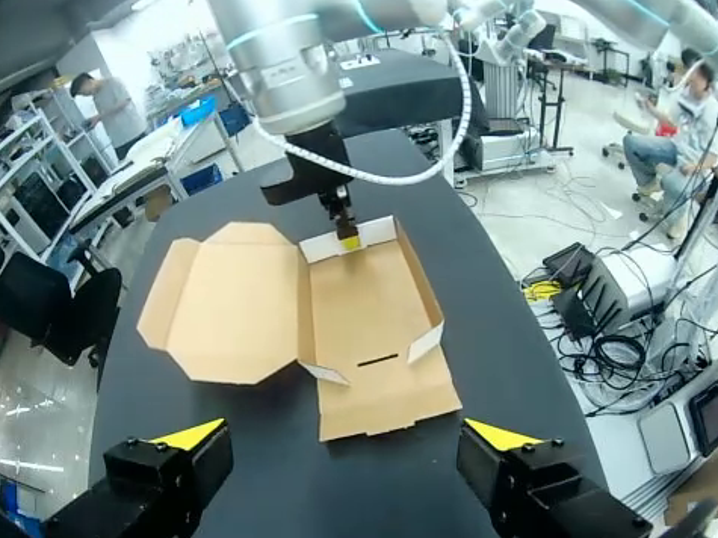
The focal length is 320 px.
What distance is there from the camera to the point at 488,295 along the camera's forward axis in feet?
1.250

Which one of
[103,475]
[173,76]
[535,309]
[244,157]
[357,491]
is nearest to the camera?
[357,491]

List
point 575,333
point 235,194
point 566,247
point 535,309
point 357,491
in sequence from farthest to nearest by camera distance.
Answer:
point 566,247, point 535,309, point 575,333, point 235,194, point 357,491

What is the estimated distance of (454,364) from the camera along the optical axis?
33.0cm

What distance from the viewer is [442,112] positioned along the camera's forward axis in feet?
3.900

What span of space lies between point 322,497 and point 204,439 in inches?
9.73

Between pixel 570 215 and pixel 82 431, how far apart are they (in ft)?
10.098

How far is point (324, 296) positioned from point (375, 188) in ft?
0.859

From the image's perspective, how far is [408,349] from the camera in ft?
1.142

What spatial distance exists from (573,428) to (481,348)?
0.471 feet

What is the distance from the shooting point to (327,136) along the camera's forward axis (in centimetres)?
33.5

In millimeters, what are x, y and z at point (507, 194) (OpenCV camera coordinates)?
(853, -456, 1678)

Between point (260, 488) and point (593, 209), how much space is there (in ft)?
6.674

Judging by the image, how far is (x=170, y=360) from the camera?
416 millimetres

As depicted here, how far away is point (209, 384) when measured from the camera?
0.374m

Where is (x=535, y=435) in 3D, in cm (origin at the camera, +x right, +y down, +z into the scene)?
(18.3, 16.1, 25.3)

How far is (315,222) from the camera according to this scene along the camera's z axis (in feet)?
1.820

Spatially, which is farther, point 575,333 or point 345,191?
point 575,333

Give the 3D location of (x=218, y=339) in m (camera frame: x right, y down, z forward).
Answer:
(-0.152, 0.073, 0.315)

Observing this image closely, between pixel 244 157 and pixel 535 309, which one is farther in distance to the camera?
pixel 244 157

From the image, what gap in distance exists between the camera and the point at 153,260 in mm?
622

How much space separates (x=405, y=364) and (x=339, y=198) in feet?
0.680

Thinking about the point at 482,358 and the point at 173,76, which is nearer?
the point at 482,358
